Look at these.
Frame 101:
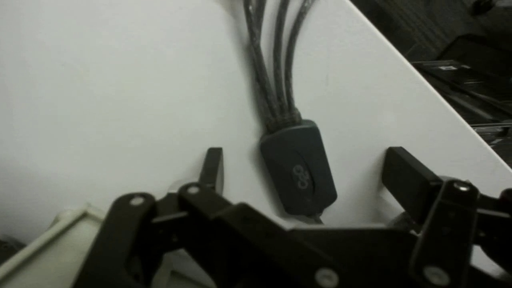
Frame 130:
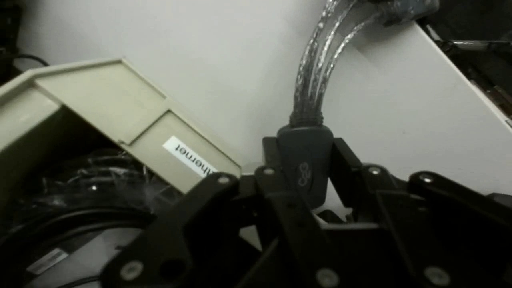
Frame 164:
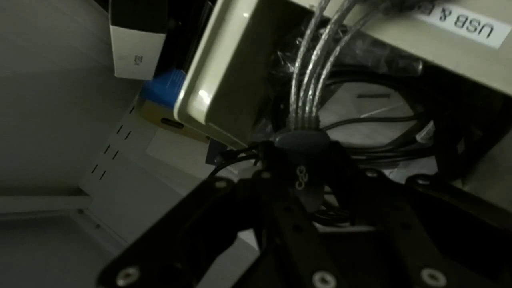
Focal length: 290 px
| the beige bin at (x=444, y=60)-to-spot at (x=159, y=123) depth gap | 311 mm |
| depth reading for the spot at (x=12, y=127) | 386 mm |
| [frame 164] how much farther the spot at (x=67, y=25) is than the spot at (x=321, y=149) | 235 mm |
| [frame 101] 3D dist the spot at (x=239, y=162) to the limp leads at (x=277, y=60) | 53 mm |
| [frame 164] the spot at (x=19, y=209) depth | 403 mm |
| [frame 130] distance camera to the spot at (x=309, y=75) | 147 mm |
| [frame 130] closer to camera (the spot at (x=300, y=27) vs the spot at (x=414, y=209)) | the spot at (x=414, y=209) |
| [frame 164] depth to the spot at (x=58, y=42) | 387 mm |
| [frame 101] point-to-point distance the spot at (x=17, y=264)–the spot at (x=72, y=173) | 72 mm |
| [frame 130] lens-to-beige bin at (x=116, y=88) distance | 175 mm |
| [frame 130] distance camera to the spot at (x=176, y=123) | 187 mm |
